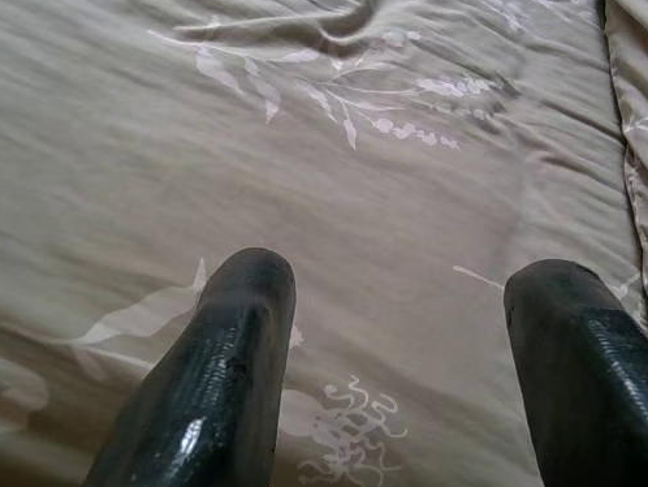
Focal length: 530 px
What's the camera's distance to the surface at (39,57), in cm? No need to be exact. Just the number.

33

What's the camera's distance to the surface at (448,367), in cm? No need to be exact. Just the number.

30

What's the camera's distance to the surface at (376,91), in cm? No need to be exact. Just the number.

39

